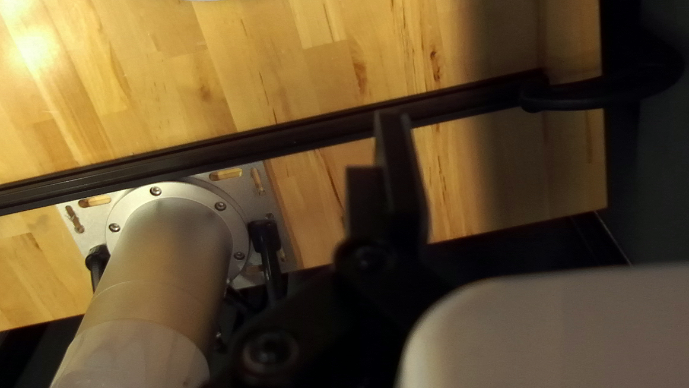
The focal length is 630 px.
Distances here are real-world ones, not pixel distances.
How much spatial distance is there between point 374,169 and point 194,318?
33.1 centimetres

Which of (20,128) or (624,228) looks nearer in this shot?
(20,128)

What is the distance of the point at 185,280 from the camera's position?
1.479 feet

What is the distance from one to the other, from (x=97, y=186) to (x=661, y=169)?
525 millimetres

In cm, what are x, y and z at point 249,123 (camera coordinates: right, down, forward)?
(-7.8, -5.8, 51.3)

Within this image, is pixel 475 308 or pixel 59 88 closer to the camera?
pixel 475 308

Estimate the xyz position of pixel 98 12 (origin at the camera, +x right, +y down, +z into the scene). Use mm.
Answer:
(-184, -135, 456)

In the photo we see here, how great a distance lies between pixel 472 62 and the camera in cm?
49.1

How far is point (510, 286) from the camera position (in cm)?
7.9

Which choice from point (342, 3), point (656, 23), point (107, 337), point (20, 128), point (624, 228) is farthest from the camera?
point (624, 228)

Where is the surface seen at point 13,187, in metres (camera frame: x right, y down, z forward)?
(-0.285, -0.006, 0.537)

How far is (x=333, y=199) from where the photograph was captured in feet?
1.829

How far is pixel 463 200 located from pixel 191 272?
9.64 inches

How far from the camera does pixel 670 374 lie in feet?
0.223

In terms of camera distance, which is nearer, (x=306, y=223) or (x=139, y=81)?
(x=139, y=81)

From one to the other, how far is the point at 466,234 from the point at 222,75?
0.864 ft

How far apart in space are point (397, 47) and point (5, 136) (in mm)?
330

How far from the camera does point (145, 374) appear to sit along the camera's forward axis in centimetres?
38.5

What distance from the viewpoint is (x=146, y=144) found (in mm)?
520

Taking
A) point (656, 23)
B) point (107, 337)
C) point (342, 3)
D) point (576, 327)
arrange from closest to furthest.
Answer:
1. point (576, 327)
2. point (107, 337)
3. point (342, 3)
4. point (656, 23)

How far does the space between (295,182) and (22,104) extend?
230 millimetres

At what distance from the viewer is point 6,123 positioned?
0.504 metres

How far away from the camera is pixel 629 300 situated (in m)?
0.076
